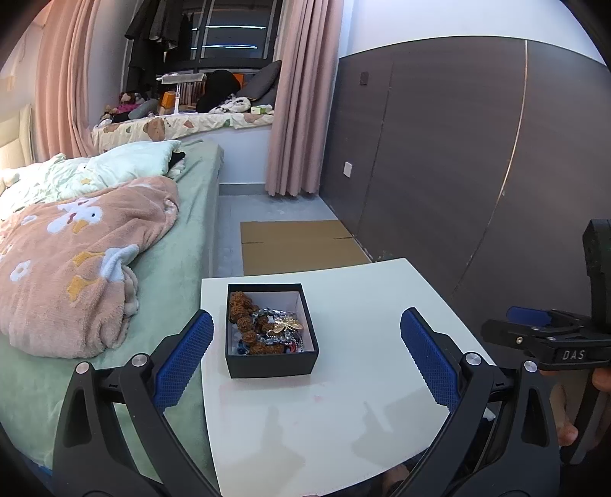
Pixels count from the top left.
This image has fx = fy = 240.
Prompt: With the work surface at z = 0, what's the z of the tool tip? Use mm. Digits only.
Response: 184

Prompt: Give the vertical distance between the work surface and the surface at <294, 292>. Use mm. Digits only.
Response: 44

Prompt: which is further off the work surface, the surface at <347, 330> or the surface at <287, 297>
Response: surface at <287, 297>

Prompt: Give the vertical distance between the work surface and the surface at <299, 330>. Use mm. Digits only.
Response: 17

